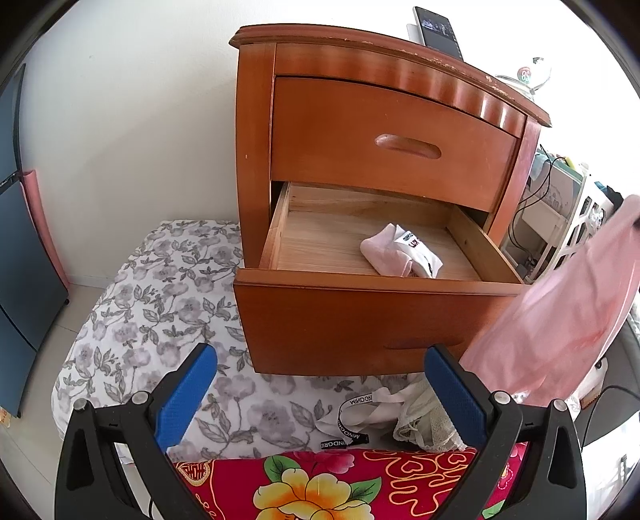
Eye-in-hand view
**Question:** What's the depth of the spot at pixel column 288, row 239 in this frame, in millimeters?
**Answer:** About 389 millimeters

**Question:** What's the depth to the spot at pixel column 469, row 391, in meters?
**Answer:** About 0.069 meters

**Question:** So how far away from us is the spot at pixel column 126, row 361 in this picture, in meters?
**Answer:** About 0.348 meters

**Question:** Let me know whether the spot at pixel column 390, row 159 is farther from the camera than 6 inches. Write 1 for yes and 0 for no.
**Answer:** 1

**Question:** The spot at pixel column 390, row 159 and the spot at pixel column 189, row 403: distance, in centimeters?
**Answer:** About 34.3 centimeters

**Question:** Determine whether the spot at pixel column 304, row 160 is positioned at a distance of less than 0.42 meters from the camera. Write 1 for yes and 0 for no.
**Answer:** 1

